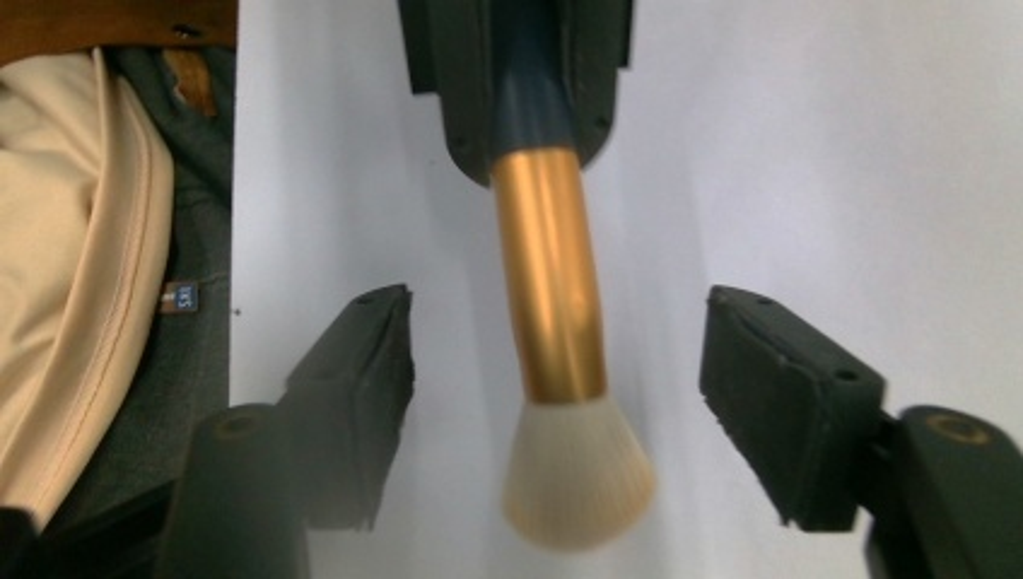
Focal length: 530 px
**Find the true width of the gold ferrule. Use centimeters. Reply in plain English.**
The real width of the gold ferrule is roughly 1.4 cm.

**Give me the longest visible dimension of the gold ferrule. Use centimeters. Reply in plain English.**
From one end to the other, the gold ferrule is roughly 4.6 cm.

